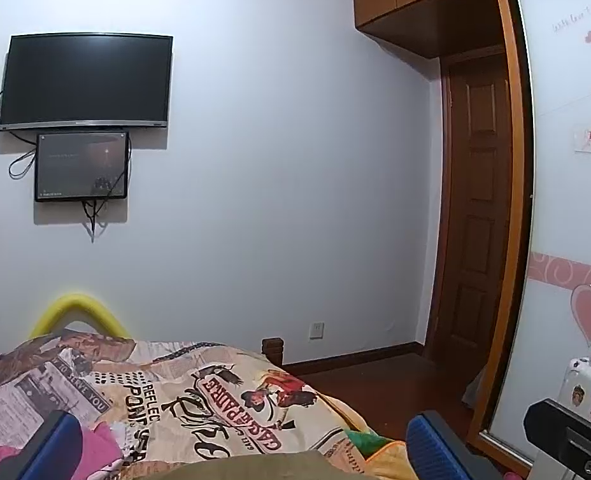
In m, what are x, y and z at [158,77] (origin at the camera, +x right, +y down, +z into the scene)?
(-0.569, -0.731, 1.540)

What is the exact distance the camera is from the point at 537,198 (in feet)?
4.17

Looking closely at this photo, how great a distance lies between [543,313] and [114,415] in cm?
141.6

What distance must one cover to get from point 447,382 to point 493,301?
563 mm

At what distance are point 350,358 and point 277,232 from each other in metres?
0.94

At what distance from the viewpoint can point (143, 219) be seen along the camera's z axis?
1.63 metres

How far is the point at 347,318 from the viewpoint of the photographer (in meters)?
2.28

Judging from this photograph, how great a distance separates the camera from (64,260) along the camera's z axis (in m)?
1.47

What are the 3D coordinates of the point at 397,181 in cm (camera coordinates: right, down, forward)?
(62.9, -37.0, 235.6)

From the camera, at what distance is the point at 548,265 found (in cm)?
122.4

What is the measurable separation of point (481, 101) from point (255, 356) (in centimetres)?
207.1

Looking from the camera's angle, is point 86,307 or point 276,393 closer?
point 276,393

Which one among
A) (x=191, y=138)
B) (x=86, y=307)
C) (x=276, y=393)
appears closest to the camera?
(x=276, y=393)

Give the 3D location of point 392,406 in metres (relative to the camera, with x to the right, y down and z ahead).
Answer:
(0.524, 0.836, 1.849)

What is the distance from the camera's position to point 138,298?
5.412ft

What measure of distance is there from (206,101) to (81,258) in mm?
907

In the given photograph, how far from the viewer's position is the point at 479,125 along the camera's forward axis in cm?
214.4

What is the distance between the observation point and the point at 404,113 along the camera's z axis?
2.34 meters

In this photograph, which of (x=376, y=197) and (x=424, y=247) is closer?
(x=376, y=197)

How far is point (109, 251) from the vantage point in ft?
5.14

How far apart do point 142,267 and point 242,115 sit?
0.86 m

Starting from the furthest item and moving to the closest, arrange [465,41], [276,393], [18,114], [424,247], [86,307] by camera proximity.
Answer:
[424,247], [465,41], [86,307], [18,114], [276,393]

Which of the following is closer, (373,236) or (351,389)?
(351,389)
